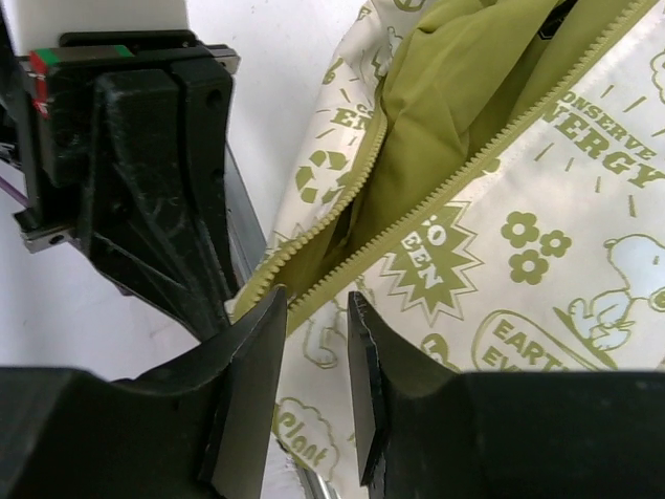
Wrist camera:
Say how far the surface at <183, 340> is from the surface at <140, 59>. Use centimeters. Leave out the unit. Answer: 27.7
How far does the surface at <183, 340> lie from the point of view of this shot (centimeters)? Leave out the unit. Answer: 36.5
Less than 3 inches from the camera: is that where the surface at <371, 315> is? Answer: No
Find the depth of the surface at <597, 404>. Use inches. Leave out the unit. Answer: 1.3
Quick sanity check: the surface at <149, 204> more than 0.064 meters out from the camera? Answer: Yes
